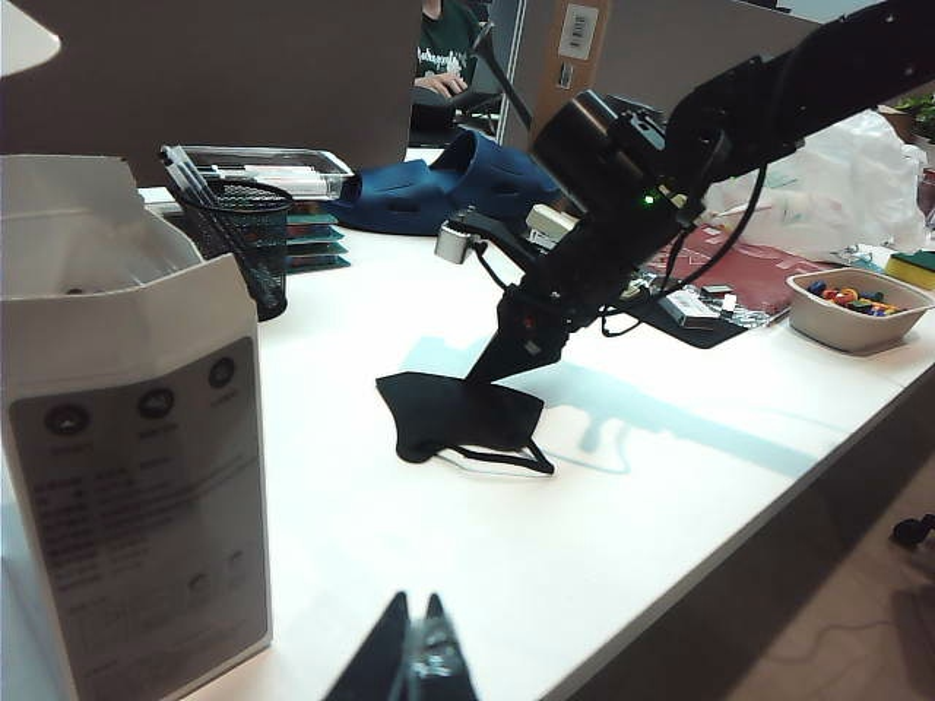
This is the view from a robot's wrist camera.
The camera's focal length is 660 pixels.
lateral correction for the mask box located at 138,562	Left
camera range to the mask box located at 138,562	8.9 inches
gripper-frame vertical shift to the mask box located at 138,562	Down: 3.7 inches
